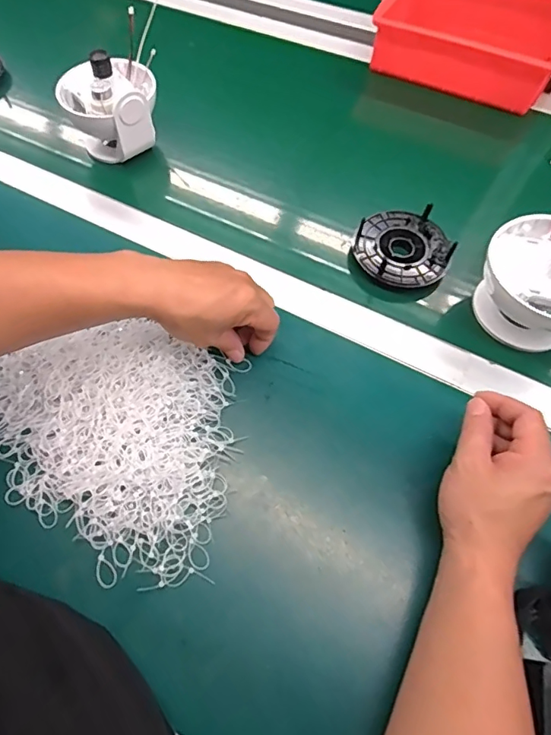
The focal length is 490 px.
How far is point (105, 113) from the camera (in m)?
0.558
